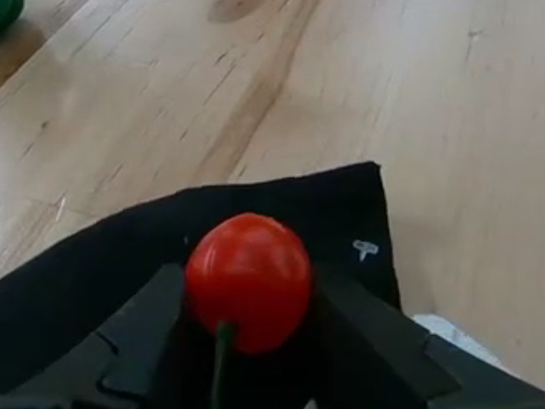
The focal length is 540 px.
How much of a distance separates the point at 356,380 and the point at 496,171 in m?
0.077

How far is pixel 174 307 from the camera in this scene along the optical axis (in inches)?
3.25

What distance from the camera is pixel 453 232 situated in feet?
0.406

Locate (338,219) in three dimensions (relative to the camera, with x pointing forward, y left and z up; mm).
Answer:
(119, -14, -3)

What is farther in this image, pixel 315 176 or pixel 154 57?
pixel 154 57

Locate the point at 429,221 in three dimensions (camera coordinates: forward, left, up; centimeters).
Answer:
(12.6, -3.5, -0.4)

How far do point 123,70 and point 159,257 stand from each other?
89mm

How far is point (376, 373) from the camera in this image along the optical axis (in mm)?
72

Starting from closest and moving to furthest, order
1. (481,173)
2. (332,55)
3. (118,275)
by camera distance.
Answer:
1. (118,275)
2. (481,173)
3. (332,55)

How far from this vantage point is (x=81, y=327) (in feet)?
0.346

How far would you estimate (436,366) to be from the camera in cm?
6.8

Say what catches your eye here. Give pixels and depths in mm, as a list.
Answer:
- small red tomato (249, 279): 90 mm

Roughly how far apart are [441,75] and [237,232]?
0.095 meters

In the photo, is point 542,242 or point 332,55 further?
point 332,55

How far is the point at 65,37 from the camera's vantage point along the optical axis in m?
0.198

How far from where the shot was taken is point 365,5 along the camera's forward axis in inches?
7.45

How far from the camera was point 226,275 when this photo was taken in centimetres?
9.0
